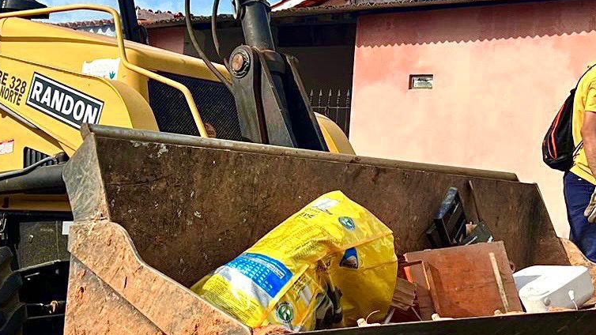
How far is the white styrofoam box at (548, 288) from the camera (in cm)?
421.9
